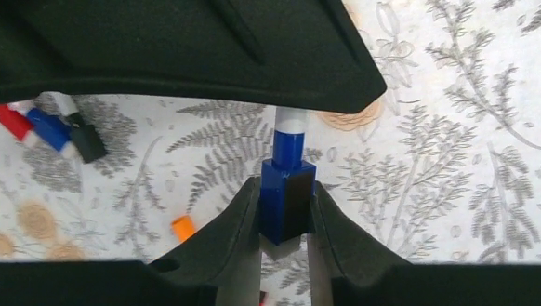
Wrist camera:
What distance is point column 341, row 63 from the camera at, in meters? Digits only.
0.102
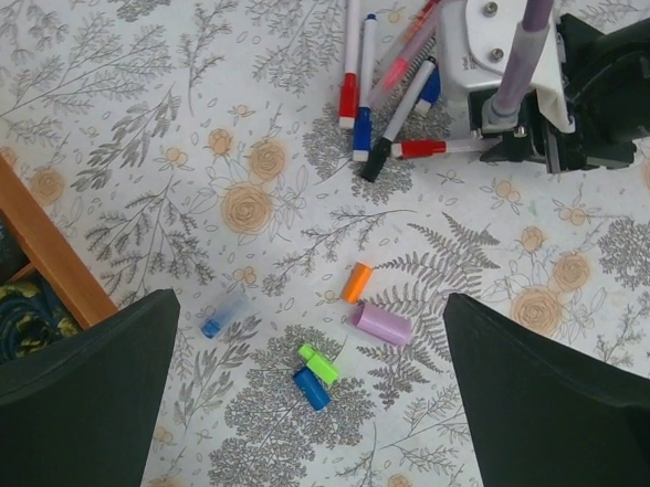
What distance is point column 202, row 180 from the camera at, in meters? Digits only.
0.369
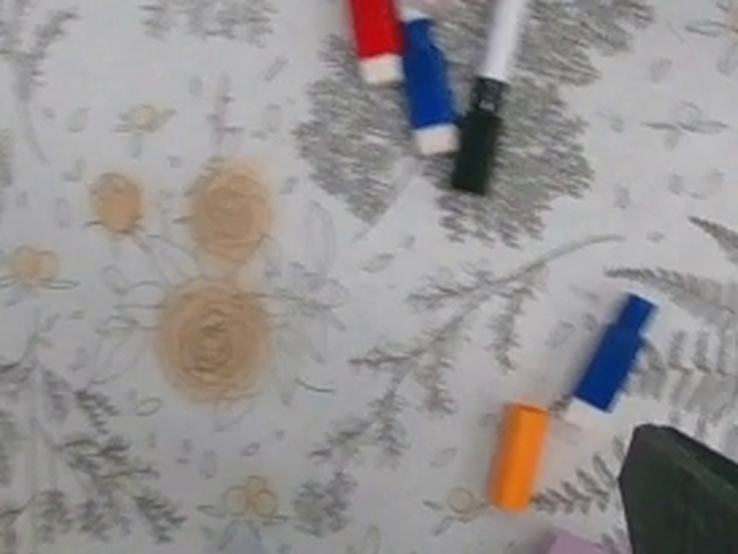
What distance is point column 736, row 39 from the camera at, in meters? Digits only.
0.336
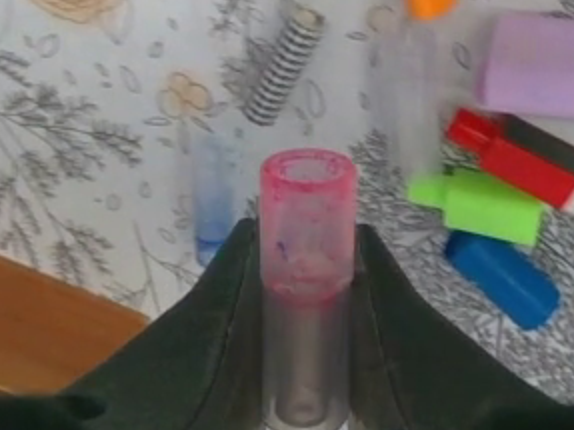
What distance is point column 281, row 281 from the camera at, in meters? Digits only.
0.115
